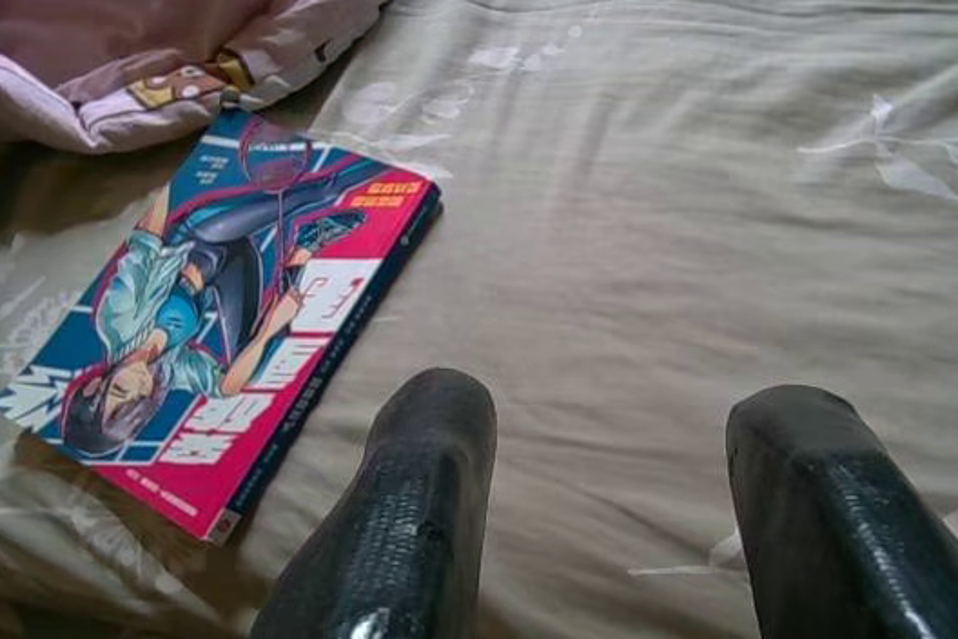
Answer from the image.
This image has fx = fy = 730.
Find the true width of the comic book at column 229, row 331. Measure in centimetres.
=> Around 20.2 centimetres across.
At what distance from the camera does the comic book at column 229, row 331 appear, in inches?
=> Maybe 14.3 inches.
